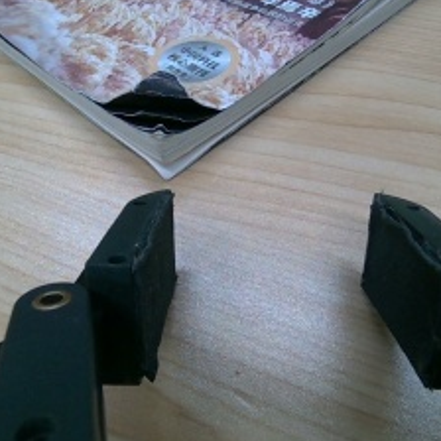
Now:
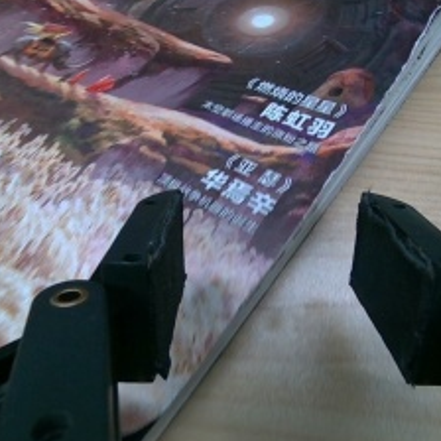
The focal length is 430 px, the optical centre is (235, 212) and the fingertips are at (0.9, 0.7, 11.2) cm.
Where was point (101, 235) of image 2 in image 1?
[176, 23]
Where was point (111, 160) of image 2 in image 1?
out of view
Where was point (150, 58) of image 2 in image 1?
out of view
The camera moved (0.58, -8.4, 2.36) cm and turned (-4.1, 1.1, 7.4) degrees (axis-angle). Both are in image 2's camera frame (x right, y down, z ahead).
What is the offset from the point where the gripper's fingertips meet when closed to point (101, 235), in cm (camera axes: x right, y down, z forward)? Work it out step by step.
Match in image 1: (176, 23)
Lens distortion: small
Corrected for the turn = (176, 23) rotated by (4.1, -1.1, -7.4) degrees = (139, -5)
Shift in y = -5 − 235 = -240 px
Pixels from centre = -5 − 212 = -217 px
Depth = (focal length × move down − pixels from centre × move ahead) ÷ shift = (430 × (-8.4) − (-217) × 2.36) ÷ (-240) = (-3612 − (-512.12)) ÷ (-240) = -3099.88 ÷ (-240) = 12.9 cm
Right of the camera = (x − centre x) × depth ÷ focal length = (101 − 235) × 12.9 ÷ 430 = -4.0 cm
Down from the camera = (y − centre y) × depth ÷ focal length = (235 − 212) × 12.9 ÷ 430 = 0.7 cm
From the fingertips = (right, down, depth) − fingertips = (-4.0, 0.7, 12.9) − (0.9, 0.7, 11.2) = (-4.9, 0.0, 1.7) cm
Between the fingers? no
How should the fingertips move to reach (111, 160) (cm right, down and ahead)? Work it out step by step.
Match in image 1: out of view, so can't triangulate
Estimated depth ≈ 14.4 cm
Right of the camera = (x − centre x) × depth ÷ focal length = (111 − 235) × 14.4 ÷ 430 = -4.2 cm
Down from the camera = (y − centre y) × depth ÷ focal length = (160 − 212) × 14.4 ÷ 430 = -1.7 cm
From the fingertips = (right, down, depth) − fingertips = (-4.2, -1.7, 14.4) − (0.9, 0.7, 11.2) = (-5.1, -2.4, 3.2) cm
Between the fingers? no
